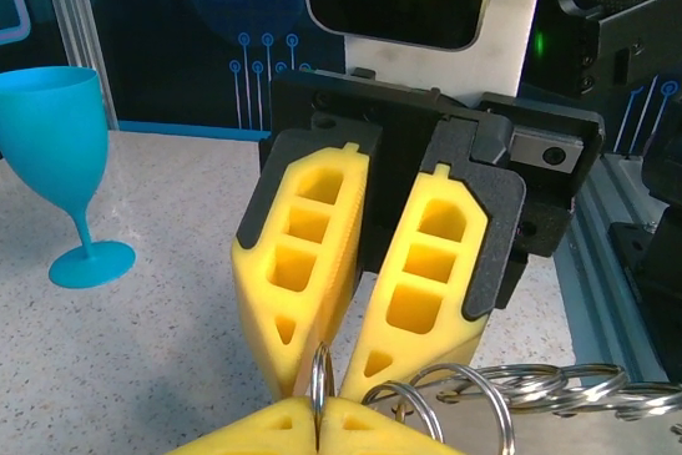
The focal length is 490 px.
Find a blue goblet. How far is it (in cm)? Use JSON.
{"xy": [44, 138], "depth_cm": 34.1}
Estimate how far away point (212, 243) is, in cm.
47.3
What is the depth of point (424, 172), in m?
0.120
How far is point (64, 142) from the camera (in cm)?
34.9
